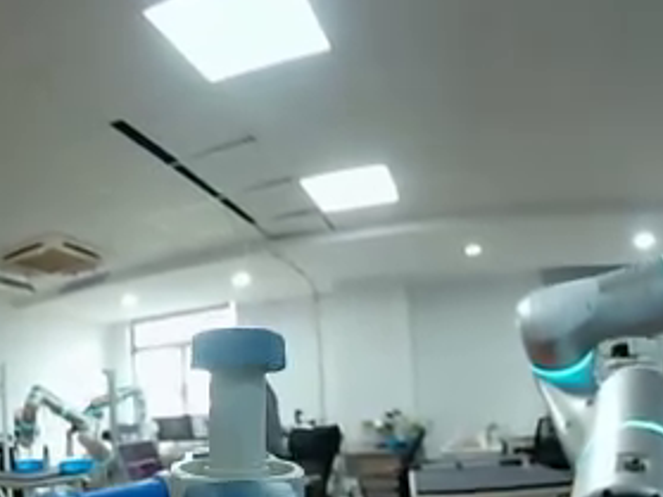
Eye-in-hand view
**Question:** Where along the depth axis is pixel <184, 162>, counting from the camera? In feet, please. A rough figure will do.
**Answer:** I'd say 10 ft.

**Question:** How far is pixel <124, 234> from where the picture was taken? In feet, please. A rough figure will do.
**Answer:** The depth is 13 ft.

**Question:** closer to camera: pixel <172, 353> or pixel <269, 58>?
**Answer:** Pixel <269, 58> sits closer.

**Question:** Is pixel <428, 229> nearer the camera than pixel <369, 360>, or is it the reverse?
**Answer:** I'd say pixel <428, 229>.

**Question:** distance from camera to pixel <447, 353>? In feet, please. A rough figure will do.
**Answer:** The depth is 17 ft.

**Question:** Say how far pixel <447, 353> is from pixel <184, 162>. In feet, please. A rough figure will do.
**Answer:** Around 12 ft.

